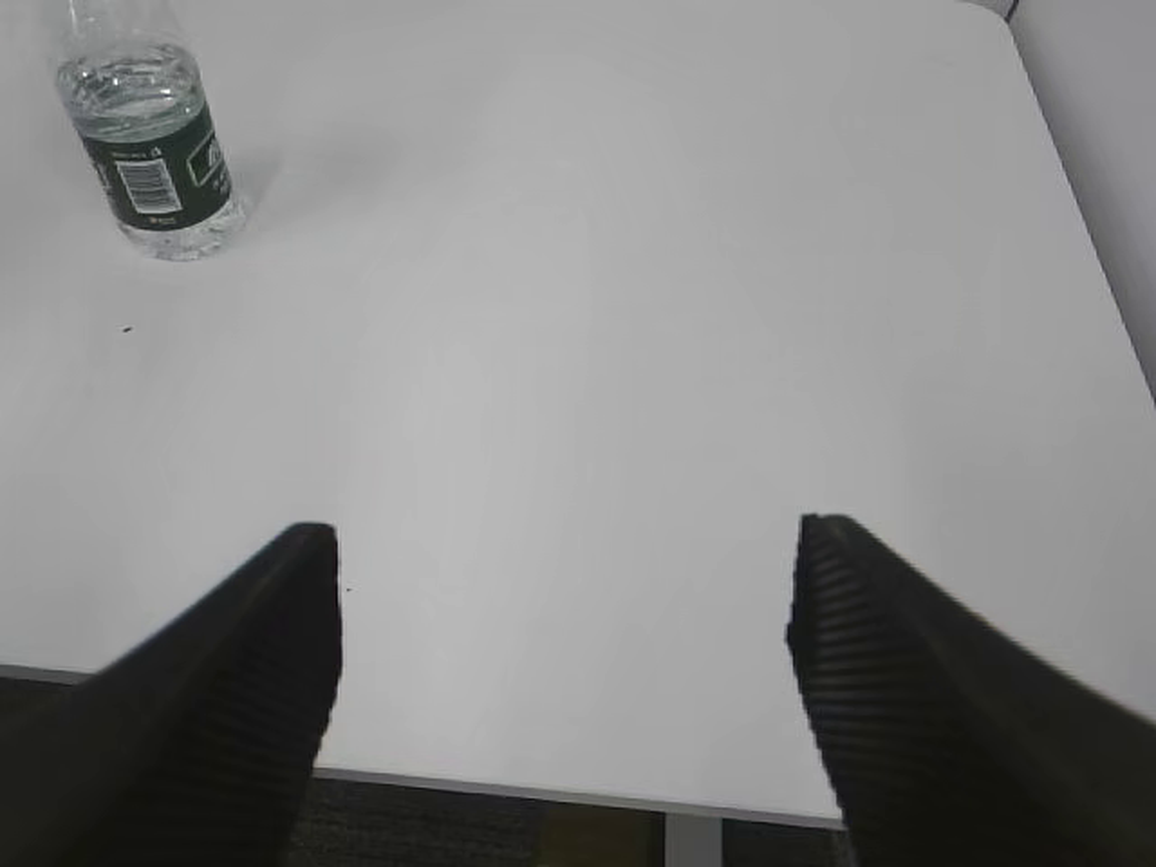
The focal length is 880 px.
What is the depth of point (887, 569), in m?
0.101
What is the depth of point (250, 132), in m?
0.514
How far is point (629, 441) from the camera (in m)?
0.411
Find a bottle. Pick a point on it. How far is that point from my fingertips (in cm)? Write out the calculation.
Where the fingertips would meet: at (573, 586), depth: about 12.1 cm
Bottle: at (130, 89), depth: about 38.0 cm
Ahead = object depth - fingertip depth = 38.0 - 12.1 = 25.9 cm
Right of the fingertips: about -19.0 cm
Down from the fingertips: about -15.8 cm
Distance = sqrt(ahead^2 + right^2 + down^2) = sqrt(25.9^2 + (-19.0)^2 + (-15.8)^2) = 35.8 cm
